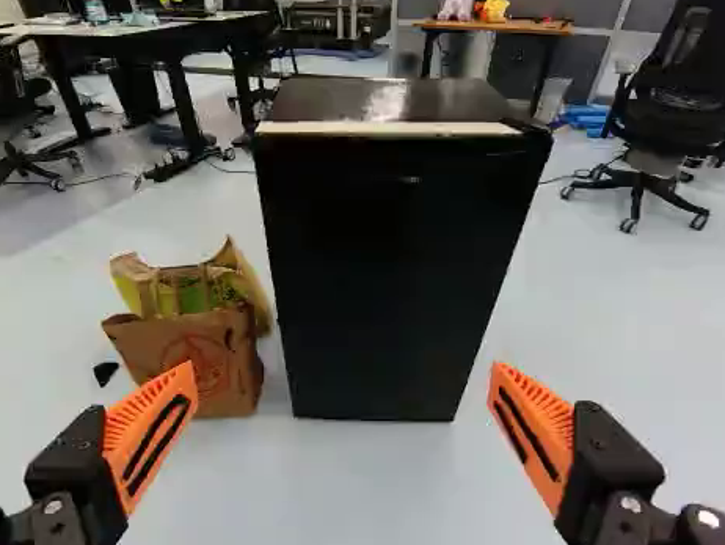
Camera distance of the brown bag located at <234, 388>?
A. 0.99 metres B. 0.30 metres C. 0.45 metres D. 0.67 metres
A.
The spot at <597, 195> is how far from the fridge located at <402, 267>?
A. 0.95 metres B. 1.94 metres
B.
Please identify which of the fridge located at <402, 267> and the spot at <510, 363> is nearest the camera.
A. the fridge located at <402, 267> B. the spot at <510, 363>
A.
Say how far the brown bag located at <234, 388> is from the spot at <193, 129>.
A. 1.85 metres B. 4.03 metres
A.
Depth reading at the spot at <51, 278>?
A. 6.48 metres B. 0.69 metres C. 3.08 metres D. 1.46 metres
D.
